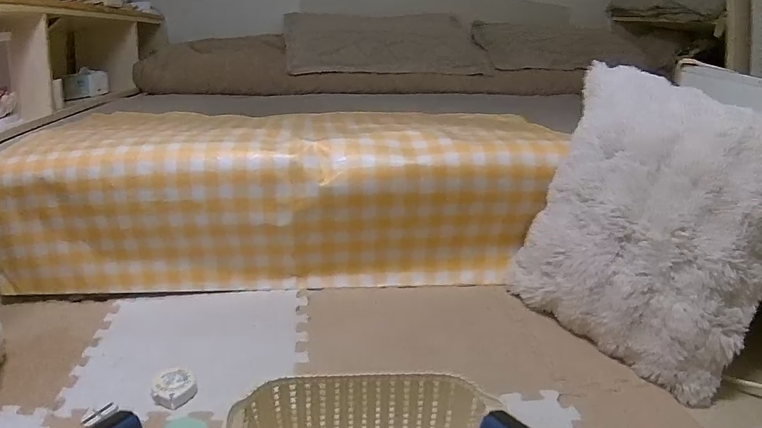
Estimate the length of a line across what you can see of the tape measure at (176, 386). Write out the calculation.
Physical size ≈ 5.3 cm
Edge pixels: (152, 400), (194, 376)
Apparent size = √((194 − 152)² + (400 − 376)²) = 48 px
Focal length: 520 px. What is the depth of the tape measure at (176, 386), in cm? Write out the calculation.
Depth = focal length × physical size ÷ apparent size = 520 × 5.3 ÷ 48 = 57.4 cm
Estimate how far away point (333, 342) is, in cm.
65.1
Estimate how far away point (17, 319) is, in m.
0.725
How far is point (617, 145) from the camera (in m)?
0.561
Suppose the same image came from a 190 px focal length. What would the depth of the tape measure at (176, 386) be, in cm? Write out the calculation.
Depth = focal length × physical size ÷ apparent size = 190 × 5.3 ÷ 48 = 21.0 cm
